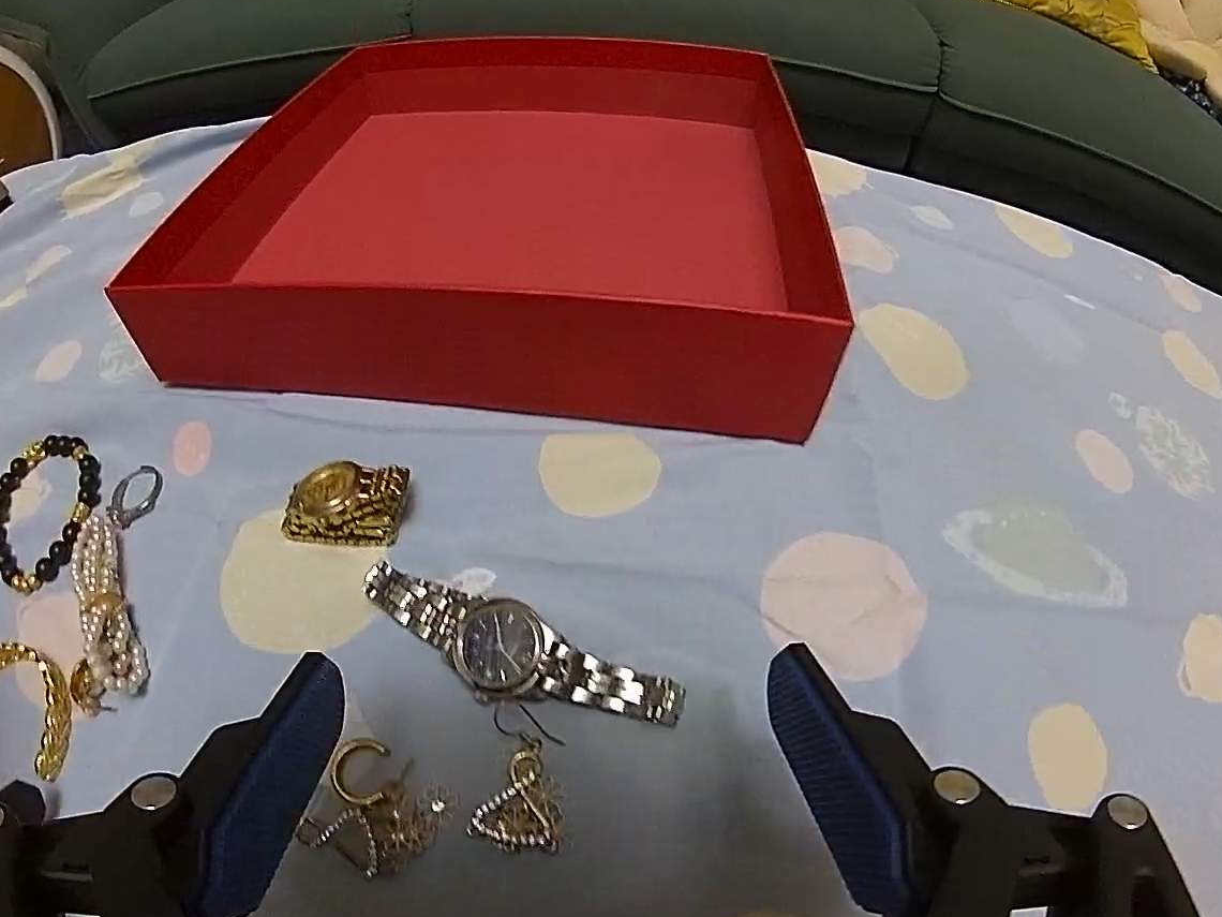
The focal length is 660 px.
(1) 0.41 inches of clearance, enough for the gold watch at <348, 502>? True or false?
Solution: False.
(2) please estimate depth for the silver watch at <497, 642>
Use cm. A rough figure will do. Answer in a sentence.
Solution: Along the camera's viewing axis, the silver watch at <497, 642> is 15 centimetres out.
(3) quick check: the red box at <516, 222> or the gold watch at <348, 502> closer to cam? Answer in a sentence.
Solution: In the comparison between the red box at <516, 222> and the gold watch at <348, 502>, the closer to the camera is the gold watch.
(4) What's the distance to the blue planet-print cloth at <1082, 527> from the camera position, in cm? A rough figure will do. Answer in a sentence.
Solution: From the viewpoint of this photo, the blue planet-print cloth at <1082, 527> is 17 centimetres away.
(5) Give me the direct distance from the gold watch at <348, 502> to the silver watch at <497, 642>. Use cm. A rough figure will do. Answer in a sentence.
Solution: Between the gold watch at <348, 502> and the silver watch at <497, 642>, the distance is 6 centimetres.
